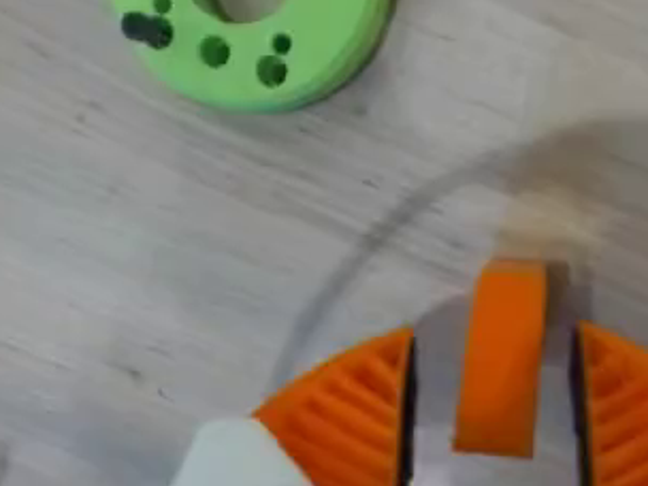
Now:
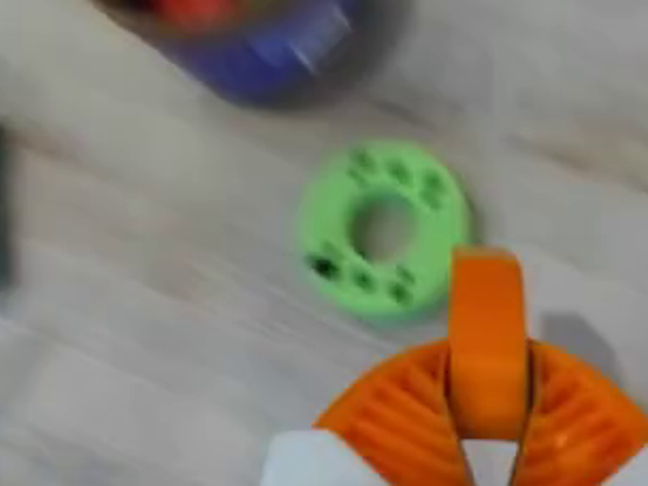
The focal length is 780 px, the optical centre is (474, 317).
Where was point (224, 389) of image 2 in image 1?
[33, 217]
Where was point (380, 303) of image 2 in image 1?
[243, 88]
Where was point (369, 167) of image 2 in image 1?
out of view
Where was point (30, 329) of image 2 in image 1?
out of view
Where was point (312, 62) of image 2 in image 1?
out of view
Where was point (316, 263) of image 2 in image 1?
[143, 26]
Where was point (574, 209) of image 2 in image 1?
out of view
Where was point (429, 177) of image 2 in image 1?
out of view
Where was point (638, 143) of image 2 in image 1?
out of view
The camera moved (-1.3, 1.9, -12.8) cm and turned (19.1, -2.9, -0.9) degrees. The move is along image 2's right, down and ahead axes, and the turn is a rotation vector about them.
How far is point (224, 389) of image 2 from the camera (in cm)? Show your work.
In image 1: (33, 217)
Lens distortion: small
Without the rotation = (33, 217) rotated by (-19.1, 2.9, 0.9) degrees = (79, 472)
Shift in x = 79 - 224 = -145 px
Pixels from centre = 79 - 474 = -395 px
Depth = (focal length · move right - pixels from centre · move ahead) / shift = (780 · (-1.3) - (-395) · (-12.8)) / (-145) = (-1014 - 5056) / (-145) = -6070 / (-145) = 41.9 cm
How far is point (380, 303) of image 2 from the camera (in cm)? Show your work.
In image 1: (243, 88)
Lens distortion: small
Without the rotation = (243, 88) rotated by (-19.1, 2.9, 0.9) degrees = (295, 352)
Shift in x = 295 - 380 = -85 px
Pixels from centre = 295 - 474 = -179 px
Depth = (focal length · move right - pixels from centre · move ahead) / shift = (780 · (-1.3) - (-179) · (-12.8)) / (-85) = (-1014 - 2291.2) / (-85) = -3305.2 / (-85) = 38.9 cm
